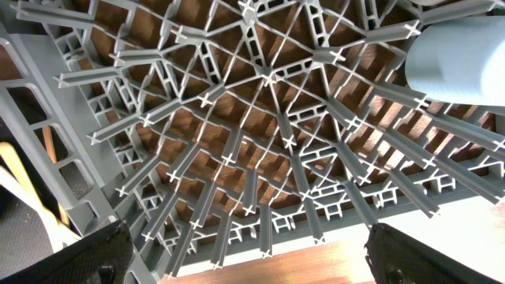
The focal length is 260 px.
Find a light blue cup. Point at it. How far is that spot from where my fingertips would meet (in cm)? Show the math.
Where the fingertips would meet: pixel (249, 235), depth ≈ 9.5 cm
Light blue cup: pixel (454, 64), depth ≈ 19.7 cm
Ahead = object depth - fingertip depth = 19.7 - 9.5 = 10.2 cm
Right of the fingertips ≈ 15.9 cm
Down from the fingertips ≈ -9.5 cm
Total distance = √(ahead² + right² + down²) = √(10.2² + 15.9² + (-9.5)²) = 21.1 cm
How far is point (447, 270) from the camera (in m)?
0.060
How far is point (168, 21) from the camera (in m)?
0.254
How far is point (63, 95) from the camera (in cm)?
26.2
